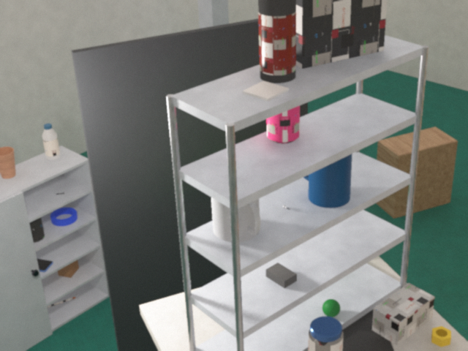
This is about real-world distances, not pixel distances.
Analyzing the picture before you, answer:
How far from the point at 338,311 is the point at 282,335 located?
0.136m

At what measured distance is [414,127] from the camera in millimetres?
1515

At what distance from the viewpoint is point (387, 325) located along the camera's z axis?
5.127 ft

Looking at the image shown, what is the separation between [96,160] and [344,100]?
667 millimetres

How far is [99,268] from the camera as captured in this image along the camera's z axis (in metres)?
3.141

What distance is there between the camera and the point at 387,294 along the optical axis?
168.8 cm

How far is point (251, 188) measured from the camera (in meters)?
1.271

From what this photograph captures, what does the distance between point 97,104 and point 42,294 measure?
1330 millimetres

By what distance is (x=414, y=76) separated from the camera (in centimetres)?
522.2

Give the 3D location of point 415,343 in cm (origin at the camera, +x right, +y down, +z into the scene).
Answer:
(38.7, 35.7, 156.8)

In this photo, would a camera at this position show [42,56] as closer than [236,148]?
No

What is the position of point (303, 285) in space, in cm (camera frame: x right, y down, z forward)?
(14.0, 22.3, 149.5)

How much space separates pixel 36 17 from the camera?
3.882m

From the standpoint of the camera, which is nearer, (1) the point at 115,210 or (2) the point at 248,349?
(2) the point at 248,349

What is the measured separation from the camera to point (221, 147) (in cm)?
200.0

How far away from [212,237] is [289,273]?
20.2 cm

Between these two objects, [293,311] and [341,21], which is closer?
[341,21]

